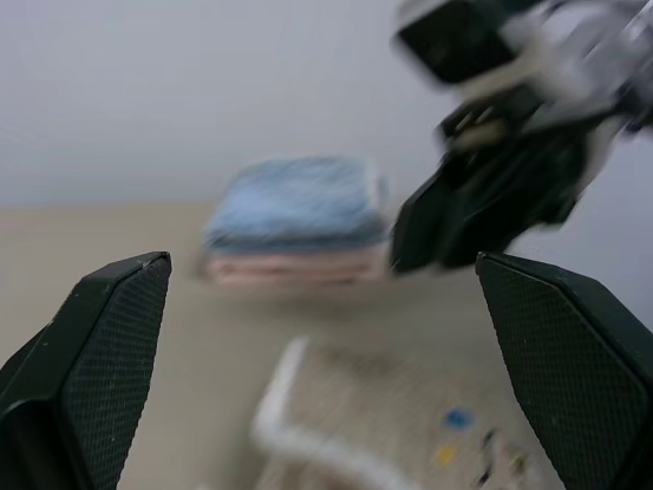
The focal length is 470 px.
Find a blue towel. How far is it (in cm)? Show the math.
Position in the image: (307, 203)
Opposite edges: (219, 207), (385, 202)
Apparent size = √((385 − 219)² + (207 − 202)²) = 166 px
Actual size ≈ 13.9 cm
Distance = focal length × actual size ÷ apparent size = 470 × 13.9 ÷ 166 = 39.4 cm
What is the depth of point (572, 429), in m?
0.071
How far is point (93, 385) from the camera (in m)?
0.065
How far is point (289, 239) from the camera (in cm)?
39.9
